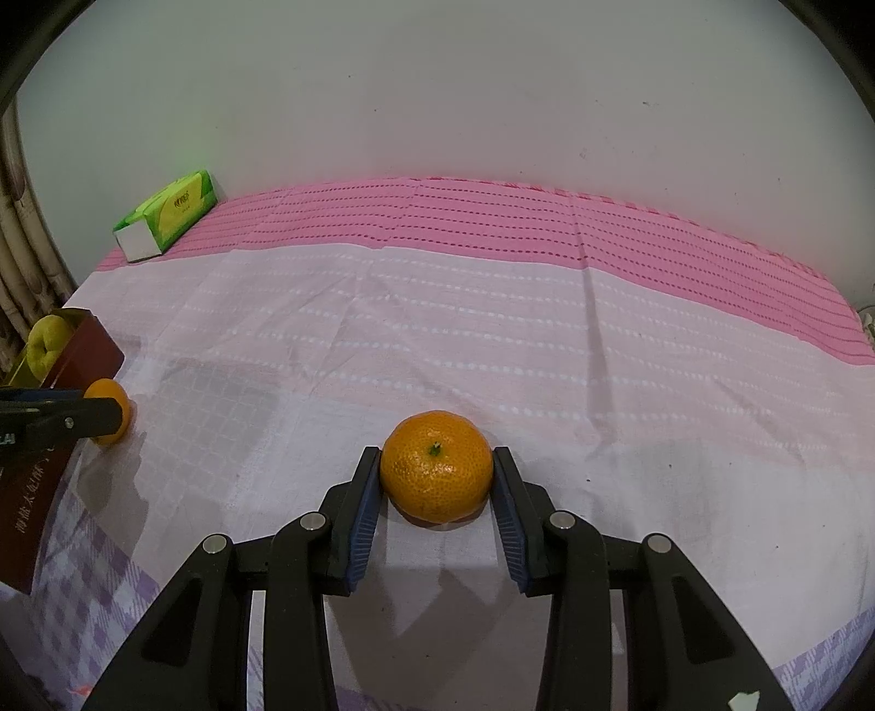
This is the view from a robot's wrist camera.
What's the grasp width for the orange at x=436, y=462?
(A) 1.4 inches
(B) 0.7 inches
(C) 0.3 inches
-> (A) 1.4 inches
